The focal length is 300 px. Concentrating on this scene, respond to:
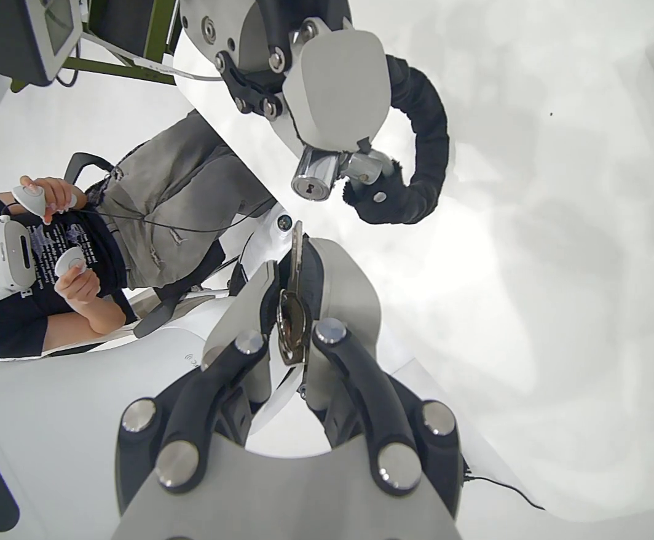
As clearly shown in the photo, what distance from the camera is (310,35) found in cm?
11.2

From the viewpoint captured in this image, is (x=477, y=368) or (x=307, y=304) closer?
(x=307, y=304)

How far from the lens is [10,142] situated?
2.58 m

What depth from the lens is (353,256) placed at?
1.488ft

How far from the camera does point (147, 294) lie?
1.13 metres

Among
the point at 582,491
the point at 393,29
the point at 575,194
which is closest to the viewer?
the point at 575,194

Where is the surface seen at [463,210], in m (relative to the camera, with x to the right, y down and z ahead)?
(0.161, -0.071, 0.362)

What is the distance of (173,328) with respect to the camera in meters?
0.42

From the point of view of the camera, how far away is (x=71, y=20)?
8.9cm

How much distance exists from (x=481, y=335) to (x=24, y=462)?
47.7 cm

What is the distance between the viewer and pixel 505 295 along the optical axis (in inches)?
14.53

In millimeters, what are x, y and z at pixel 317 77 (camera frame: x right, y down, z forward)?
(-4, -75, 111)

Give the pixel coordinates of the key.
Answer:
[295, 246]

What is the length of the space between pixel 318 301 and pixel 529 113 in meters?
0.34

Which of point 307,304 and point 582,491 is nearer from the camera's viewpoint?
point 307,304

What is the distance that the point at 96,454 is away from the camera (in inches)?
8.98

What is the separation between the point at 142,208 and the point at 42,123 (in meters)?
2.55

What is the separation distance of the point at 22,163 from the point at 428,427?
4.11m
